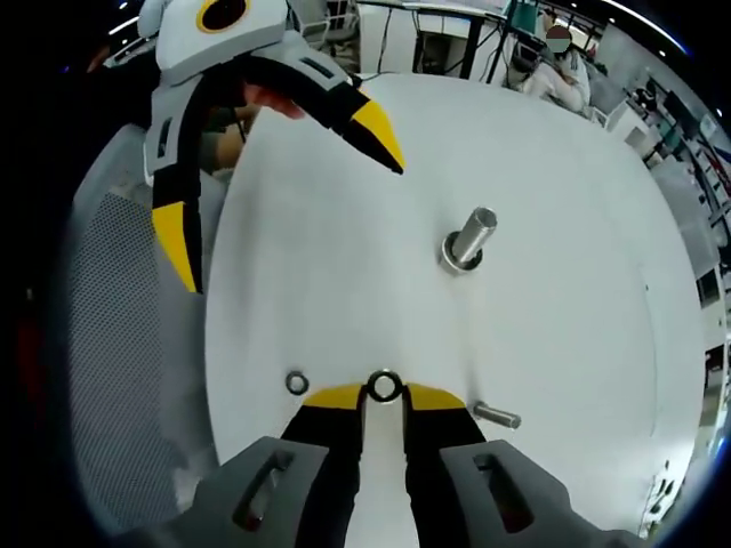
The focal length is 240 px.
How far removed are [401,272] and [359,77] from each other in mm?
356

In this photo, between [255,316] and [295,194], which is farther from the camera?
[295,194]

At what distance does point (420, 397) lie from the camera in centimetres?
9.0

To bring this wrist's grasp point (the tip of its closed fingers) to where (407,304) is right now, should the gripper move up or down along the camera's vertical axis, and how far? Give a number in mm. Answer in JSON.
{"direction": "up", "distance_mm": 42}

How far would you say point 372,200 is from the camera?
0.222 m

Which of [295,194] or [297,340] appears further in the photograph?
[295,194]

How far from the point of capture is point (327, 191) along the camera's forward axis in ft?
0.742

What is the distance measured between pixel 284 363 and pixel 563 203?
36.0cm

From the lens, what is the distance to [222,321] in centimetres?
18.0

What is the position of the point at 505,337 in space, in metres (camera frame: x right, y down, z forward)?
(0.109, 0.049, 0.178)

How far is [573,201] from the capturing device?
0.778ft

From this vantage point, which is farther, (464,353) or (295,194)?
(295,194)

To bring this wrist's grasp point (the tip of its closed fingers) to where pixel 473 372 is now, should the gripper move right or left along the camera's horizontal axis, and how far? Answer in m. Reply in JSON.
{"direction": "right", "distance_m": 0.073}

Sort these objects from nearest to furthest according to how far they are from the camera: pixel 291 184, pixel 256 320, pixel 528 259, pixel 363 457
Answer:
pixel 363 457 < pixel 256 320 < pixel 528 259 < pixel 291 184

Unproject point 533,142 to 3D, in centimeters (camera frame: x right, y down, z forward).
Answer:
(25.3, -21.7, 27.7)

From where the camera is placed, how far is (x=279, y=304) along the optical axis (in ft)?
0.612

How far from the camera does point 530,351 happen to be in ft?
0.568

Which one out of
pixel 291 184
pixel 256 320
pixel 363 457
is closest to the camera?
pixel 363 457

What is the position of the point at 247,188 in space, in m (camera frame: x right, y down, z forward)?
(-0.142, -0.101, 0.230)

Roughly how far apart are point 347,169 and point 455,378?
0.731 ft

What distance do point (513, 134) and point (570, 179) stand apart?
0.113 m

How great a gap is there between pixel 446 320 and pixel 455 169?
0.552ft

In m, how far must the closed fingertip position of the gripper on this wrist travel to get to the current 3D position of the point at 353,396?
0.041

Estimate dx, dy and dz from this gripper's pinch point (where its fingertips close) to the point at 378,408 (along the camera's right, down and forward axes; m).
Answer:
(-0.001, 0.033, 0.034)

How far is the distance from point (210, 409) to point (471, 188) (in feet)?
1.086

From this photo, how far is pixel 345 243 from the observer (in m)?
0.206

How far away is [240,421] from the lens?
15.1cm
